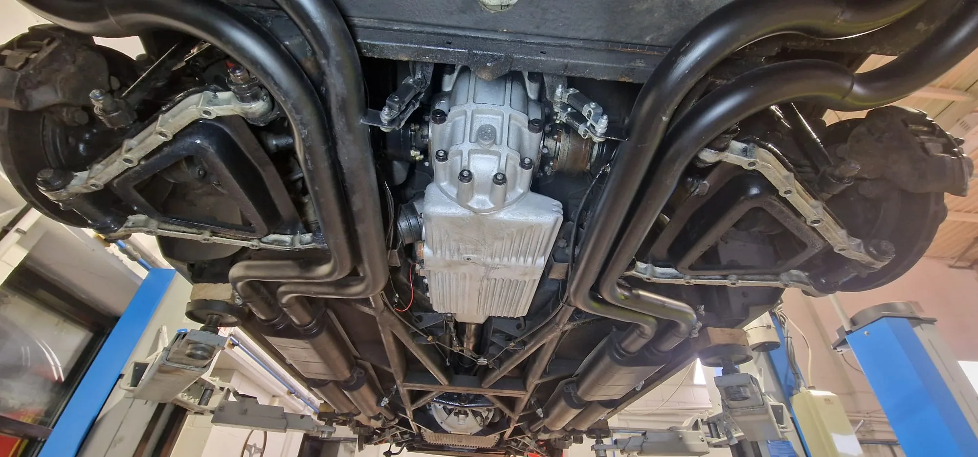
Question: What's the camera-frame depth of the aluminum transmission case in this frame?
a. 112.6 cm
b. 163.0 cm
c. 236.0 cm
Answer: a

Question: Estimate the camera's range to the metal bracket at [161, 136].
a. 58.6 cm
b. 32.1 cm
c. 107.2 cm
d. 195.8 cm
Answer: c

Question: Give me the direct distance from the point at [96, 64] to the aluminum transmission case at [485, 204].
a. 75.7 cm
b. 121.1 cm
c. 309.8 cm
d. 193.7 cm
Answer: a

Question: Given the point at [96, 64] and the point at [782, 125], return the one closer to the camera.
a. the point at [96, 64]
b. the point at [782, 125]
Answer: a

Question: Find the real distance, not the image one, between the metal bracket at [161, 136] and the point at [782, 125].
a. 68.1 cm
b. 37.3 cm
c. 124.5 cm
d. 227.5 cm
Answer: c

